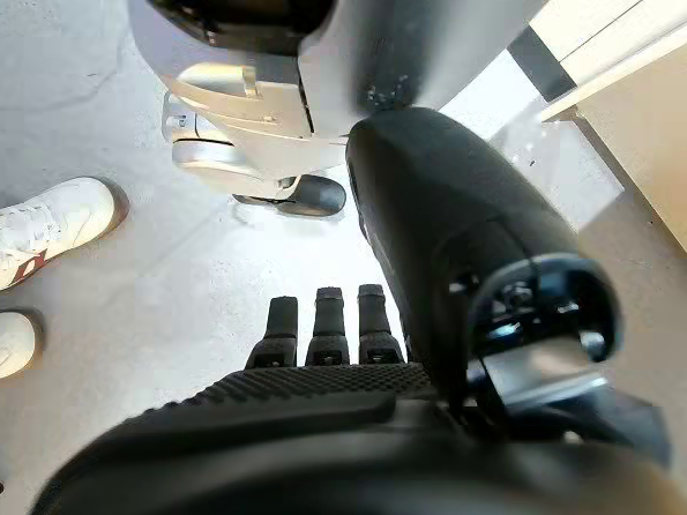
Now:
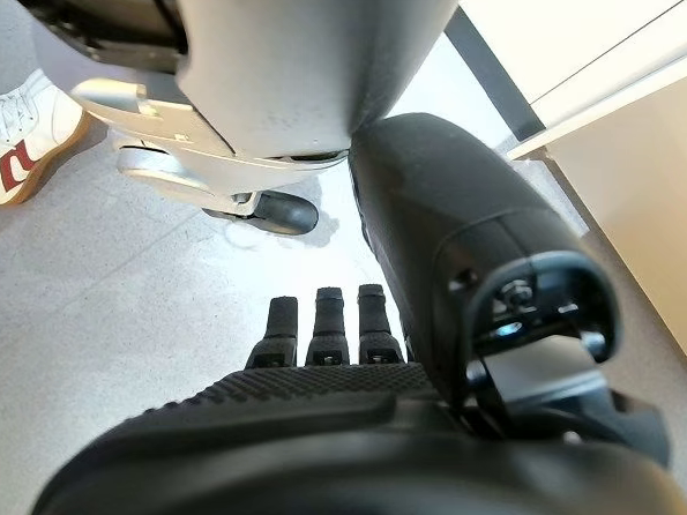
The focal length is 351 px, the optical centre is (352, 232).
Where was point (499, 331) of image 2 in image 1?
on the gripper
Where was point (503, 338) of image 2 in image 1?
on the gripper
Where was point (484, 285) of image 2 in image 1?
on the gripper
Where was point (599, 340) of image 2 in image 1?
on the gripper
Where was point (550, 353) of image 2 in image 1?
on the gripper
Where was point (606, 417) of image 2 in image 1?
on the gripper
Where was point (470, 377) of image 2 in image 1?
on the gripper
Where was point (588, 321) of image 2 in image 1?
on the gripper
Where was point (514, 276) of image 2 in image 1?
on the gripper
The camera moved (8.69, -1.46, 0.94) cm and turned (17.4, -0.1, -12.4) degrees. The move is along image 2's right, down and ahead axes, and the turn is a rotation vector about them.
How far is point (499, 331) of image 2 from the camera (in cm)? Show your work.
Same point in image 1: it moves with the camera, so can't triangulate
Depth by eye ~ 5.1 cm
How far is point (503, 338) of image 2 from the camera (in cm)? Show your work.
Same point in image 1: it moves with the camera, so can't triangulate
Depth by eye ~ 5.2 cm
